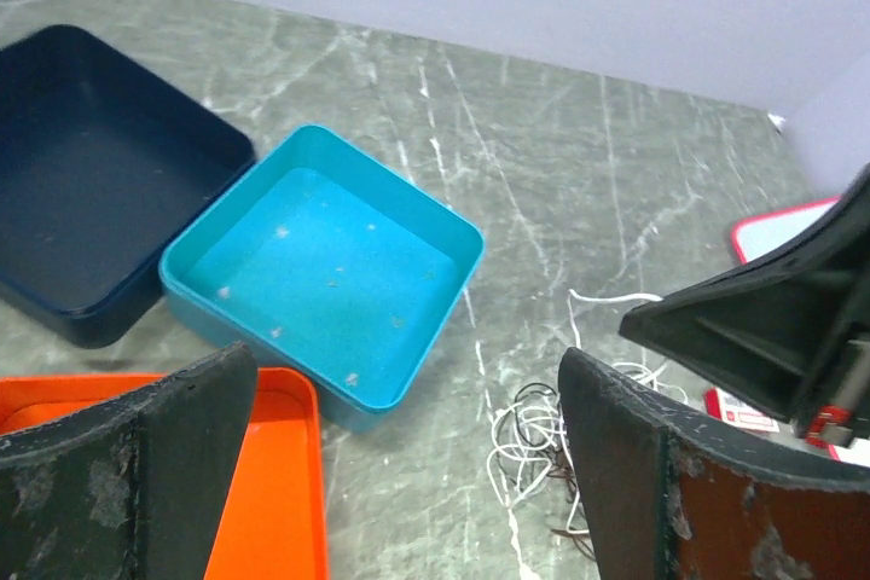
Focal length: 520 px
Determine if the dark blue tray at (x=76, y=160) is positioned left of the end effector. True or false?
True
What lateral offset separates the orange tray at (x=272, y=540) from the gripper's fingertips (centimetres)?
left 9.3
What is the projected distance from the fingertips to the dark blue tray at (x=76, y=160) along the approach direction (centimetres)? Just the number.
25.1
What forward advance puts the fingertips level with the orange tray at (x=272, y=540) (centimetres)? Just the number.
0.5
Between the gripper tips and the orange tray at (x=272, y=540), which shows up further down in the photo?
The orange tray at (x=272, y=540)
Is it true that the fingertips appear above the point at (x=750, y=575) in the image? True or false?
True
